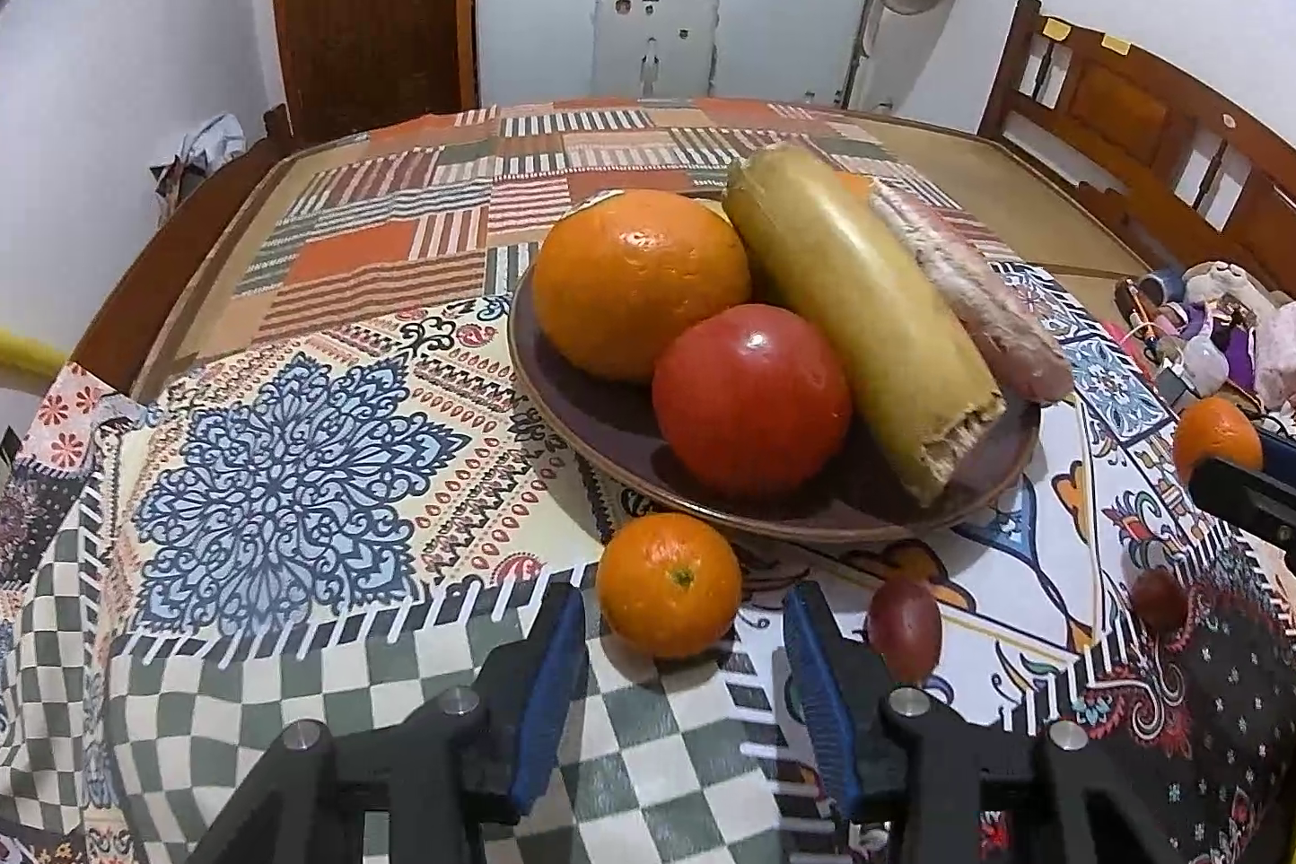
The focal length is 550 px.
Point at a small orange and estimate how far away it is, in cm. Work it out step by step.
Position in the image: (668, 576)
Edge pixels: (602, 555), (733, 615)
Size in pixels = √((733 − 602)² + (615 − 555)²) = 144 px
Physical size ≈ 3.2 cm
Depth = focal length × physical size ÷ size in pixels = 550 × 3.2 ÷ 144 = 12.2 cm
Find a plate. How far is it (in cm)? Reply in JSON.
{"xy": [853, 499], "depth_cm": 14.6}
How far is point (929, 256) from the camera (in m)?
0.154
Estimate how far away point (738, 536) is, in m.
0.156
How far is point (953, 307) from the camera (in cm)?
15.2
